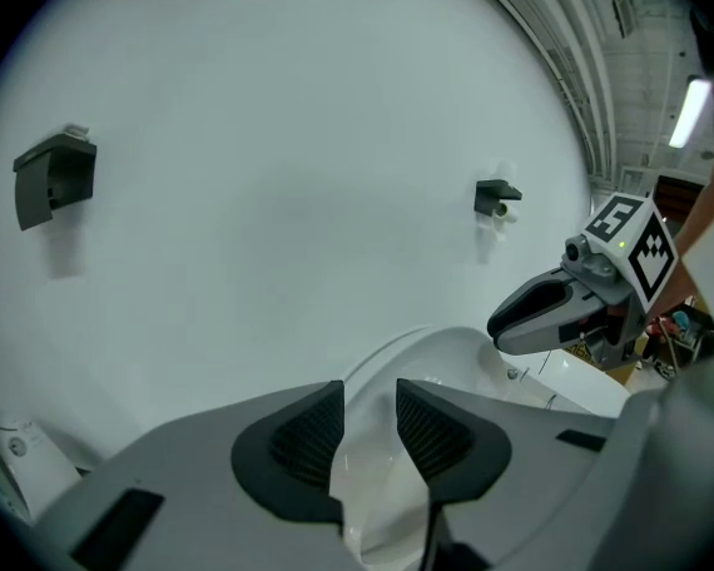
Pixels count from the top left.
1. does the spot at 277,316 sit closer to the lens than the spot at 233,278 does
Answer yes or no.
no
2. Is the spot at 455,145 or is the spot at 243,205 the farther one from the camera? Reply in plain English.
The spot at 455,145, by depth.
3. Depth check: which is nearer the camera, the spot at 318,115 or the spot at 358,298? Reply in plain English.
The spot at 318,115 is the nearer one.
